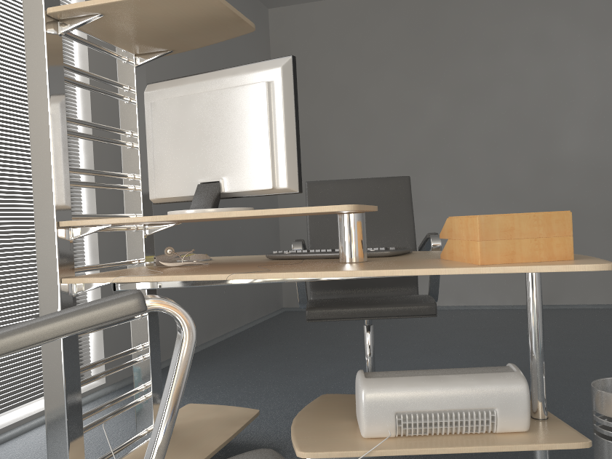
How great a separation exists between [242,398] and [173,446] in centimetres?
108

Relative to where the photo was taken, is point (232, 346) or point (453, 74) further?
point (453, 74)

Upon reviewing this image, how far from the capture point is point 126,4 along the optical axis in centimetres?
172

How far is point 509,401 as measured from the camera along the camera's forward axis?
5.41 feet

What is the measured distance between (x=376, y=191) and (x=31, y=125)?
5.29 feet

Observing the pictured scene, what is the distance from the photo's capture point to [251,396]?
10.6 feet

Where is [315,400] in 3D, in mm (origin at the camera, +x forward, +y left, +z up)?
(2073, -30, -550)

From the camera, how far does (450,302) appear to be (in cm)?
596

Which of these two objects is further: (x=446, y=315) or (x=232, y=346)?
(x=446, y=315)

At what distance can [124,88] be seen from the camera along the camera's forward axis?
2.19m

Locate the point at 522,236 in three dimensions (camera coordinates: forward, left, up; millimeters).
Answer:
(1516, -503, -17)

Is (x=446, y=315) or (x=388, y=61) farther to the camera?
(x=388, y=61)

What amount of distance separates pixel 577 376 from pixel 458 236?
2.08 metres

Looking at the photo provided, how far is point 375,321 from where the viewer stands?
5.42 metres

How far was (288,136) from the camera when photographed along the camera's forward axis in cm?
174

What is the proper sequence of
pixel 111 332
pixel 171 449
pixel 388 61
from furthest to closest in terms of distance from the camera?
1. pixel 388 61
2. pixel 111 332
3. pixel 171 449

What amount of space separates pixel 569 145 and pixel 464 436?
15.0ft

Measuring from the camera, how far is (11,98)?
2927 millimetres

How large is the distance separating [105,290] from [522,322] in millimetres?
3207

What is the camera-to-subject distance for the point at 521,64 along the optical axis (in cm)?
575

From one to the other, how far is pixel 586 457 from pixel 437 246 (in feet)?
2.93

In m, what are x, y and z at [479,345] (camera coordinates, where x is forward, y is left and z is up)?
(4.22, -1.13, -0.76)

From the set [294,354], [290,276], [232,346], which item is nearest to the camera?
[290,276]
